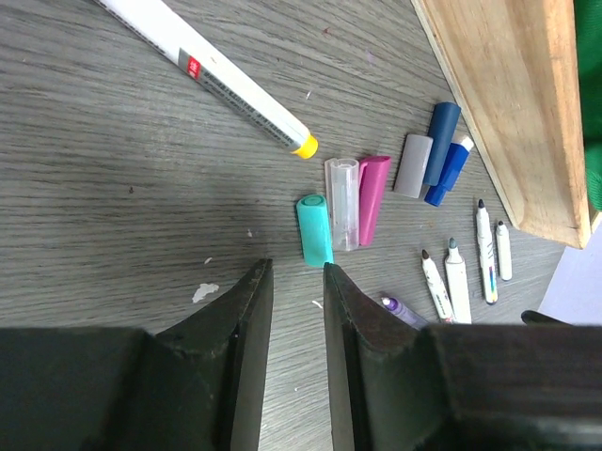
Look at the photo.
**Question:** What forward distance along the tool axis separates the fingertips from the pen at (435, 284)? Reply in plain English.
**Answer:** 4 cm.

**Question:** Robot self-check: advance 3.8 cm in gripper direction; still short of the yellow cap at (308, 149)?
**Answer:** no

**Question:** In the left-right direction, how far is the pen at (435, 284) from the fingers? Reply in plain English.
**Answer:** My estimate is 9 cm right.

